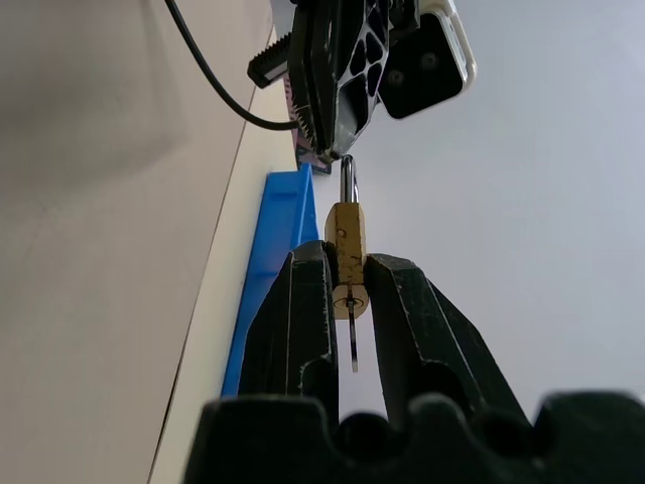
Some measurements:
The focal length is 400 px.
How far does the camera sit from the point at column 70, row 91?
[A] 14 inches
[B] 7 inches
[C] 48 inches
[D] 26 inches
B
Could you estimate how far the point at column 166, row 62 is from the camera?
[A] 10 inches
[B] 15 inches
A
I want to know how far the point at column 46, row 443 is from the camera.
[A] 7 inches
[B] 14 inches
A
